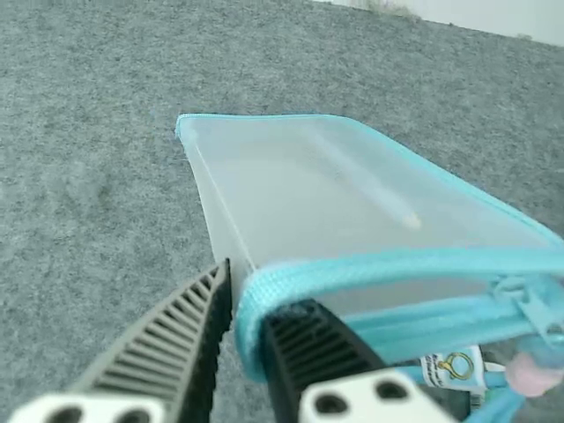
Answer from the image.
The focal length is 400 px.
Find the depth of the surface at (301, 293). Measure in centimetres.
10.4 cm
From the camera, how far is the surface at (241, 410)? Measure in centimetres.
19.1 cm
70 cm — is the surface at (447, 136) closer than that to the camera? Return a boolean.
true
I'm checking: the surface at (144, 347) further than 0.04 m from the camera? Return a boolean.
true
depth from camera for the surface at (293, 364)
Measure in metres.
0.089 m
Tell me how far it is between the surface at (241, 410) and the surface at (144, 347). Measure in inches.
4.7 in
